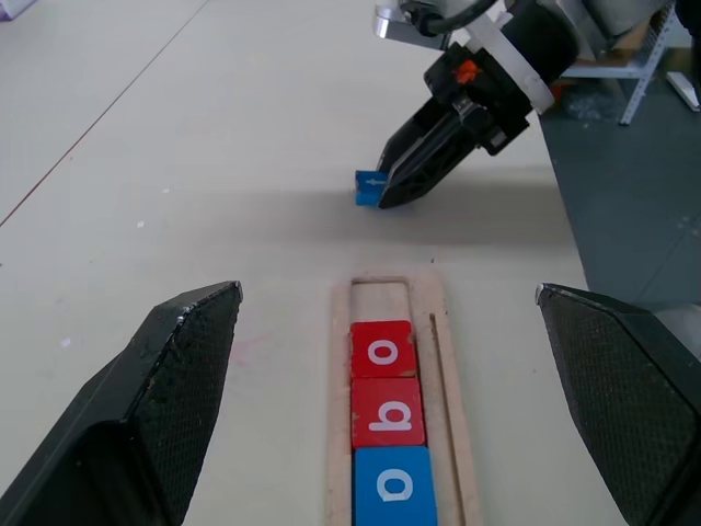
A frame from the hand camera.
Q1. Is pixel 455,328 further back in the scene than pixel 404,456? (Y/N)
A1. Y

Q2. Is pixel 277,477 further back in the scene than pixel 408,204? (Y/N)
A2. N

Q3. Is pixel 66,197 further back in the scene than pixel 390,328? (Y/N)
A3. Y

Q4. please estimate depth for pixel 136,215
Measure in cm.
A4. Pixel 136,215 has a depth from the camera of 28.4 cm.

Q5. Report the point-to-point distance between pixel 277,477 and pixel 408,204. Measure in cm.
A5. A string stretched from pixel 277,477 to pixel 408,204 would measure 18.0 cm.

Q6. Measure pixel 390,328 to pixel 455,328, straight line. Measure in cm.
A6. A string stretched from pixel 390,328 to pixel 455,328 would measure 3.5 cm.

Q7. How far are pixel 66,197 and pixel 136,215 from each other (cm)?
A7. The distance separating pixel 66,197 and pixel 136,215 is roughly 6.0 cm.

